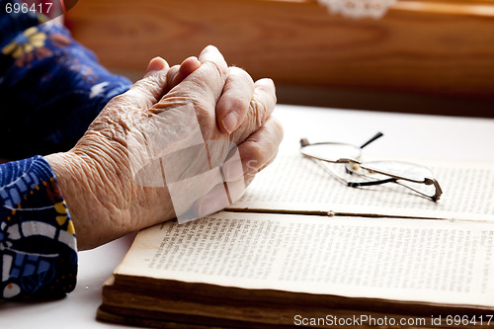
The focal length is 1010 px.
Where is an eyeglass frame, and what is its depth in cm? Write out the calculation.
Position in the image: (380, 172)
Endpoints: (300, 143), (442, 193)
Apparent span = sqrt((442 - 300)**2 + (193 - 143)**2) = 151 px
Real span ~ 12.4 cm
Depth = focal length * real span / apparent span = 1010 * 12.4 / 151 = 82.9 cm
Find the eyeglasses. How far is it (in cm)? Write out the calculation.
Position in the image: (371, 167)
Endpoints: (301, 146), (442, 190)
Apparent span = sqrt((442 - 301)**2 + (190 - 146)**2) = 148 px
Real span ~ 12.6 cm
Depth = focal length * real span / apparent span = 1010 * 12.6 / 148 = 86.0 cm
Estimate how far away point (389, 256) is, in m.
0.707
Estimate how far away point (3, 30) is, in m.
1.000
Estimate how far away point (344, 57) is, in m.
1.228
